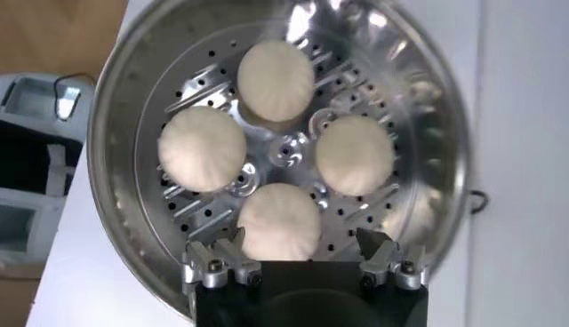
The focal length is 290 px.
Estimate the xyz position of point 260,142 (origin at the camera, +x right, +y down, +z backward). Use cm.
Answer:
(-2.8, -2.2, -29.0)

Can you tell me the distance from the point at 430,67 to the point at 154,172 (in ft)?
0.868

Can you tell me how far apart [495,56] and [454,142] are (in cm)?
39.2

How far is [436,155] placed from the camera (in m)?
0.258

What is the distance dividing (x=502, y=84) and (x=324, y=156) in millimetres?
434

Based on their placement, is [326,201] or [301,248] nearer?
[301,248]

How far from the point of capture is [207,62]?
0.968ft

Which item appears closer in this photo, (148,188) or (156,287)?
(156,287)

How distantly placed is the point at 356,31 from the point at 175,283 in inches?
10.86

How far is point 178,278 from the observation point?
22.4cm

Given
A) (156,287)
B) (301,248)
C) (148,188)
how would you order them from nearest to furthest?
1. (156,287)
2. (301,248)
3. (148,188)

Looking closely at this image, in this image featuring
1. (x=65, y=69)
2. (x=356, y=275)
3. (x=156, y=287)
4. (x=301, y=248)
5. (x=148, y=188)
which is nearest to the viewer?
(x=356, y=275)

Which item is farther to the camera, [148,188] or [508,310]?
[508,310]

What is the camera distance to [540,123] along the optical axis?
0.505m

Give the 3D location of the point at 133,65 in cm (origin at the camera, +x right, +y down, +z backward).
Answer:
(-12.4, -8.0, -23.3)

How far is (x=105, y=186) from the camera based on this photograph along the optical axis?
0.204m

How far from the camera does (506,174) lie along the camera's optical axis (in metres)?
0.481

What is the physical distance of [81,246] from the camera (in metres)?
0.386

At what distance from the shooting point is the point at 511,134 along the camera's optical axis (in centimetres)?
49.3

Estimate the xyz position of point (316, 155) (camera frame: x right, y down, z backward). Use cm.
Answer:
(2.8, -0.9, -28.0)

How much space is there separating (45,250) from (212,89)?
885mm

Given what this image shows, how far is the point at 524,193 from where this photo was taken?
0.481 metres

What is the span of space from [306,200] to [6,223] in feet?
3.263
